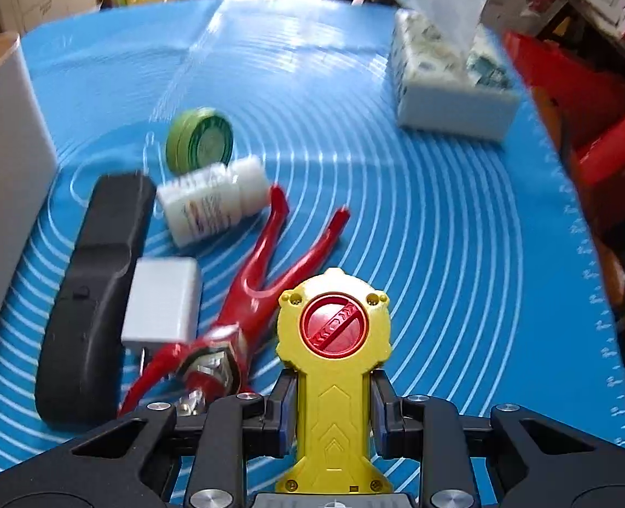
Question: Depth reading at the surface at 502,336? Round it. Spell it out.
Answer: twenty-one centimetres

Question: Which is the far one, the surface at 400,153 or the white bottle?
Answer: the surface at 400,153

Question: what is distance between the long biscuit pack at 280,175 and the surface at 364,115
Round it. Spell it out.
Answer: not in this picture

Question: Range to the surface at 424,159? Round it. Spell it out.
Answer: twenty-nine centimetres

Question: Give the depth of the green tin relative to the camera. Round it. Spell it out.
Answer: twenty-four centimetres

